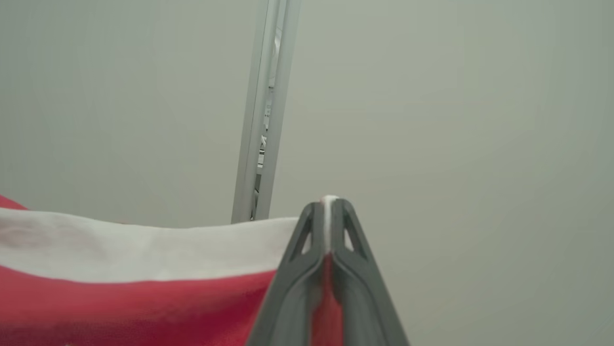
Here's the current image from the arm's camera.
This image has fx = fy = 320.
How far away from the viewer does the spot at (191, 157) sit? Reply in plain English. 0.717 metres from the camera.
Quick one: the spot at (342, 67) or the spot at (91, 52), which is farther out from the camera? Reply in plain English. It would be the spot at (91, 52).
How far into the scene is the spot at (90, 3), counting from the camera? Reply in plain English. Maybe 0.779 metres.
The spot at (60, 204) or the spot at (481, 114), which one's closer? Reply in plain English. Going with the spot at (481, 114).
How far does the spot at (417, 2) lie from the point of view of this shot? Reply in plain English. I'd estimate 0.581 metres.
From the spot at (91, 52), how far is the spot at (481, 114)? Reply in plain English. I get 0.860 metres.
